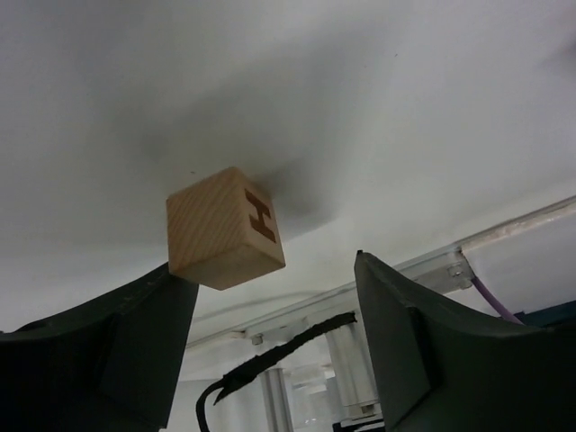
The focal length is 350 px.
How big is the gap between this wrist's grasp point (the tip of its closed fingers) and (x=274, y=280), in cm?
8.0

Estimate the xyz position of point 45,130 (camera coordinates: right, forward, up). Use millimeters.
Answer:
(-63, 89, 22)

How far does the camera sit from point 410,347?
0.276 feet

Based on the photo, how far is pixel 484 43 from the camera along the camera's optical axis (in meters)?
0.095

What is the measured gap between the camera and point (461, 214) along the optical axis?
0.645 ft

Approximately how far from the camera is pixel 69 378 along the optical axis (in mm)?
65

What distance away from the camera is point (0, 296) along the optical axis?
0.535ft

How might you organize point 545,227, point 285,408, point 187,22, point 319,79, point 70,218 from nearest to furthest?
1. point 187,22
2. point 319,79
3. point 70,218
4. point 545,227
5. point 285,408

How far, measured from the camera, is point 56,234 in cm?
13.0

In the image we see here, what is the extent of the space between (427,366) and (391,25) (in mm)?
79

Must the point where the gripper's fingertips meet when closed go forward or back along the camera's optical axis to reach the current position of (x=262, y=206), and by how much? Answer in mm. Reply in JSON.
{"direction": "back", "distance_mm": 20}

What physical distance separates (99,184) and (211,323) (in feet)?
0.669

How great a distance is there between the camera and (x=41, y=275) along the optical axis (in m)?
0.155

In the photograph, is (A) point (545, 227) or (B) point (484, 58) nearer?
(B) point (484, 58)

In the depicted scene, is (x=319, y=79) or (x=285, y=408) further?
(x=285, y=408)

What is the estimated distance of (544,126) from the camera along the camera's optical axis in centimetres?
13.7

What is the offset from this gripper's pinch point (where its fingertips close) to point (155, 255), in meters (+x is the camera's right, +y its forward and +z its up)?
(-0.055, 0.011, 0.001)

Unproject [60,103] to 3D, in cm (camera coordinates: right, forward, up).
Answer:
(-5.5, 8.3, 2.7)

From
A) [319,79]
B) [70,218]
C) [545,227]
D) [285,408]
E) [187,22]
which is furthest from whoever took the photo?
[285,408]

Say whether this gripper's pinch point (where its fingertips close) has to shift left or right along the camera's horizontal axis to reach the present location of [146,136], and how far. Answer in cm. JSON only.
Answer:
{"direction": "left", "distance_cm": 3.4}

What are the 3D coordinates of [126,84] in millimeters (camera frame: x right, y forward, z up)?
(-39, 83, 31)

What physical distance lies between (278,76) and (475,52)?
5.6cm

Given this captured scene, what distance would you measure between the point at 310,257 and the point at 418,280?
0.102 meters

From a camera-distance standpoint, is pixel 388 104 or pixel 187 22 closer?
pixel 187 22

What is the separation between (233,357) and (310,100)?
385mm

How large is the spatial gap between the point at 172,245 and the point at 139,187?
0.073 feet

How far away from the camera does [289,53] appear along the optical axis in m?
0.085
